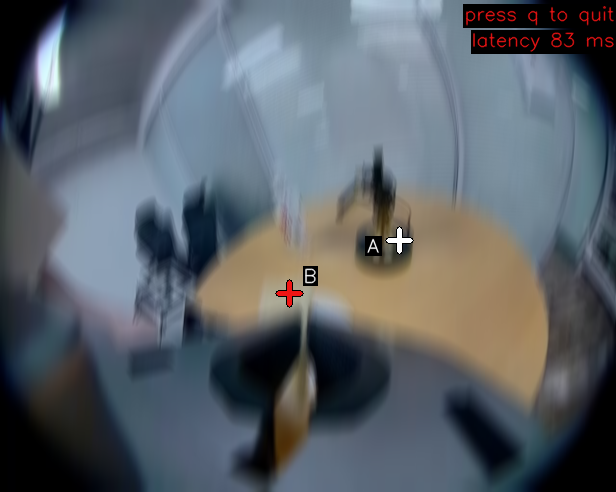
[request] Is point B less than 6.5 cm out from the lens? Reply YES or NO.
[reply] NO.
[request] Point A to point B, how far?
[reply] Around 28.3 cm.
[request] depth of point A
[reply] Around 29.1 cm.
